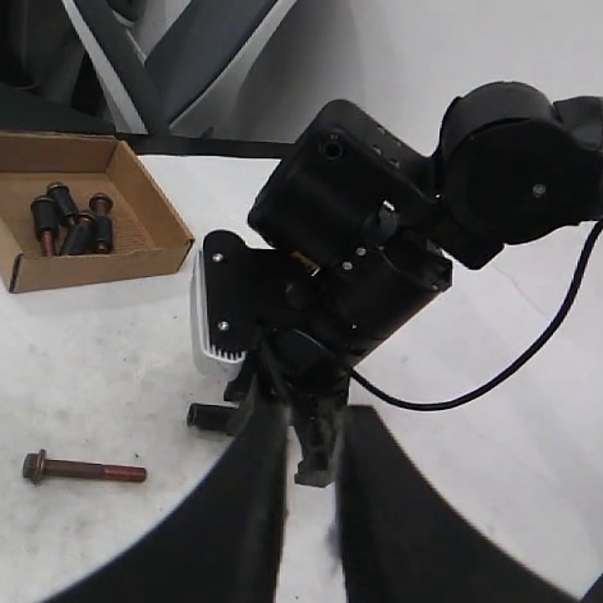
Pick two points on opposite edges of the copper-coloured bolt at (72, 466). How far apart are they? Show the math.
True size ≈ 6.0 cm
Edges: (23, 467), (124, 465)
Apparent size = √((124 − 23)² + (467 − 465)²) = 101 px
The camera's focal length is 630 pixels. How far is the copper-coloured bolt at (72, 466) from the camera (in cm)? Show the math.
Distance from the camera = focal length × true size / apparent size = 630 × 6.0 / 101 = 37.4 cm
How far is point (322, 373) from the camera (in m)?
0.357
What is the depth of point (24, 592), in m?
0.340
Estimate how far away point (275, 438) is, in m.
0.099
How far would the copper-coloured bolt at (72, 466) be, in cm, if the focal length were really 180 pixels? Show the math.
Distance from the camera = focal length × true size / apparent size = 180 × 6.0 / 101 = 10.7 cm
